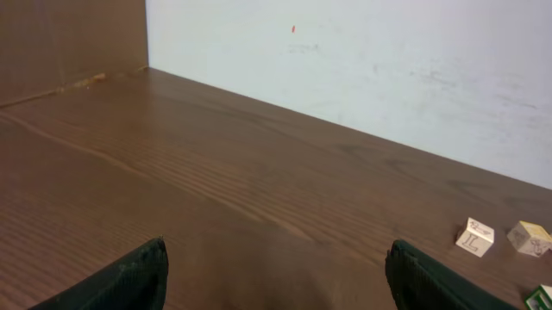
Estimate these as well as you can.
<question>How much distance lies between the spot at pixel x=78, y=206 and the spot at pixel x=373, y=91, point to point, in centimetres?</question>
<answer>51.3 cm</answer>
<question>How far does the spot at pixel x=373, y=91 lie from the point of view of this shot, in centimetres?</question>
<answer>55.6 cm</answer>
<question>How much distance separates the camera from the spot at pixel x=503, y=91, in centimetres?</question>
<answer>48.7 cm</answer>
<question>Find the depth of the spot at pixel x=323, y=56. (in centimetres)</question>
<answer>55.7 cm</answer>
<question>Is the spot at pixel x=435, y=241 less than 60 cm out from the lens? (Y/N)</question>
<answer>Y</answer>
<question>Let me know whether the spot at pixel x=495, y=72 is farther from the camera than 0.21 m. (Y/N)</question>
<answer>Y</answer>
